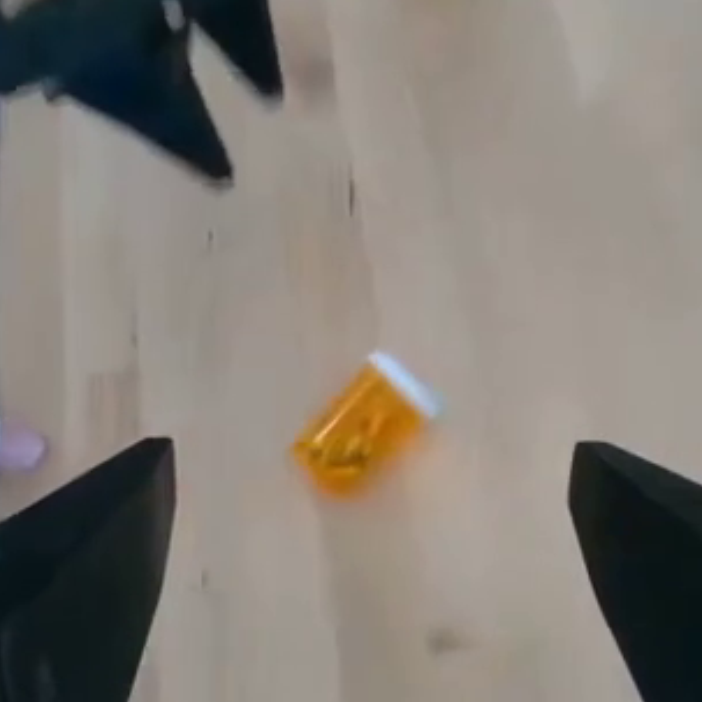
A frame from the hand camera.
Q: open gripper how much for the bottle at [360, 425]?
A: 4.6 centimeters
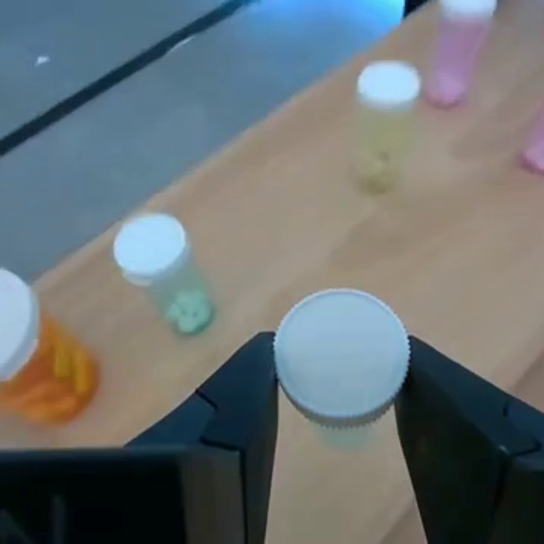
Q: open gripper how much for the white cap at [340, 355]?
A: 2.7 centimeters
